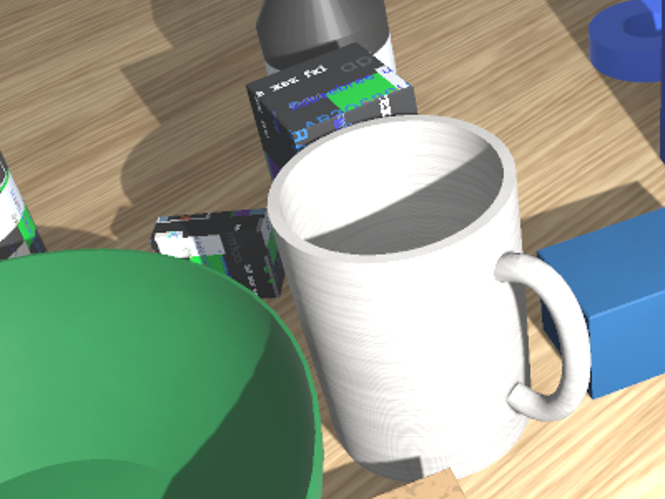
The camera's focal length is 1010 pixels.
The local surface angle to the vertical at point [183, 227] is 89°.
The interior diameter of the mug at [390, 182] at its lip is 8cm.
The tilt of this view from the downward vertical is 52°.
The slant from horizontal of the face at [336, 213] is 89°.
